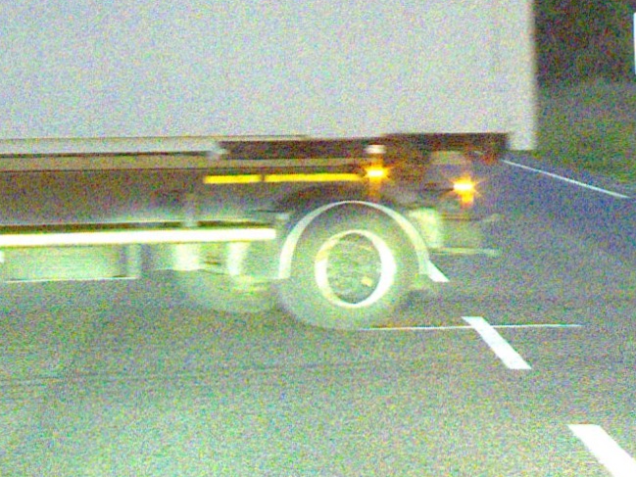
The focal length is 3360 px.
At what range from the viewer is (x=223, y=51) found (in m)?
20.0

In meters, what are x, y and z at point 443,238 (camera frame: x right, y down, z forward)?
(0.77, 0.00, 20.68)

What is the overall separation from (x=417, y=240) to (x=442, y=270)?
11.6 inches

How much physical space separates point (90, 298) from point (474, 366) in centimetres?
631

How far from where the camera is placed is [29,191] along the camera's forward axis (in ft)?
66.4

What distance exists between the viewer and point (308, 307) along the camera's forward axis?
2235cm

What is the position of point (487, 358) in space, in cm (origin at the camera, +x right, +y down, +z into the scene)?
(94, 66, 1861)

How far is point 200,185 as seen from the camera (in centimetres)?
2062

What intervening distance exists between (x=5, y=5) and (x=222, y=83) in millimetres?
1429

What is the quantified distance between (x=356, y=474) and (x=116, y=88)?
22.8 ft

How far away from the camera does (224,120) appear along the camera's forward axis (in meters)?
20.0

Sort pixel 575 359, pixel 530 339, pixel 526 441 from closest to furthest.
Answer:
pixel 526 441 → pixel 575 359 → pixel 530 339

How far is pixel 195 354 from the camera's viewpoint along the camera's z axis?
19.2 metres

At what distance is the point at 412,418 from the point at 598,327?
5.92 metres

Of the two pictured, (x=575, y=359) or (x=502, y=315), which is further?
(x=502, y=315)

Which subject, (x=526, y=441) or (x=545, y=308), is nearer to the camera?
(x=526, y=441)

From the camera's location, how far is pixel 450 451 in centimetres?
1398

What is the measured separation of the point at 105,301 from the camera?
926 inches

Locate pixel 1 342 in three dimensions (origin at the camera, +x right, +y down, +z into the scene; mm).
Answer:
(-1861, 608, 19768)

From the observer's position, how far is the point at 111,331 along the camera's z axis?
2022 cm

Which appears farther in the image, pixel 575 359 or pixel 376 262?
pixel 376 262

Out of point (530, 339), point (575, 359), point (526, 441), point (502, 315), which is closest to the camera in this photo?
point (526, 441)

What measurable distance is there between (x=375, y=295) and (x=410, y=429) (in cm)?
558
